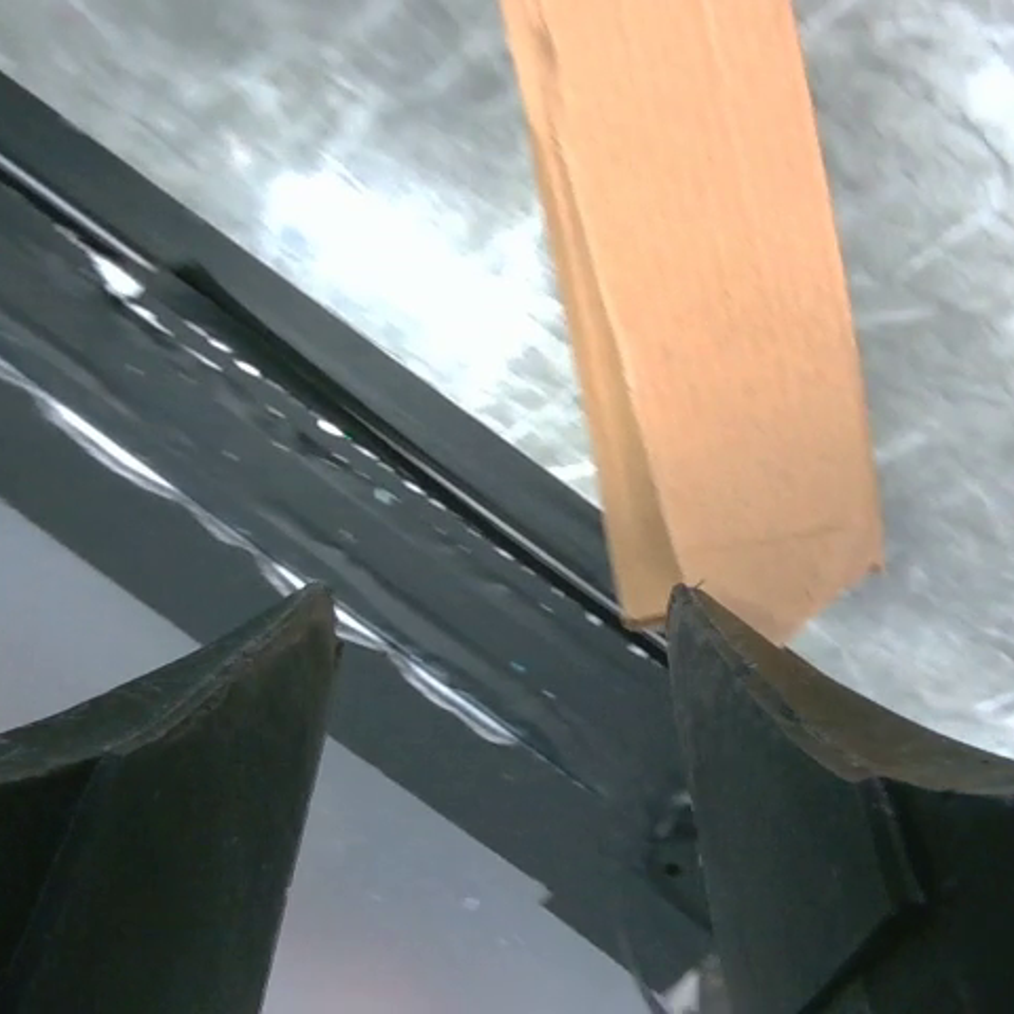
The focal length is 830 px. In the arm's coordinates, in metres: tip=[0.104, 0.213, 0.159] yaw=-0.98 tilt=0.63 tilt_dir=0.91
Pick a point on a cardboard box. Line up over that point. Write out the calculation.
Cardboard box: pixel (670, 110)
Going straight down, the gripper lands at: (615, 435)
Offset right in the image ≈ 0.022 m
Offset up in the image ≈ 0.089 m
Image right, in the arm's axes = (cos(yaw), sin(yaw)) = (cos(-0.98), sin(-0.98)) = (0.557, -0.830)
Image up, in the arm's axes = (-sin(yaw), cos(yaw)) = (0.830, 0.557)
Move = offset right × image right + offset up × image up = 0.022 × (0.557, -0.830) + 0.089 × (0.830, 0.557) = (0.086, 0.031) m
New position = tip + move = (0.104, 0.213) + (0.086, 0.031) = (0.190, 0.244) m
Distance to move = √(0.086² + 0.031²) = 0.091 m
Lined up to begin with (within 0.02 m)? 0.091 ≥ 0.02, so no
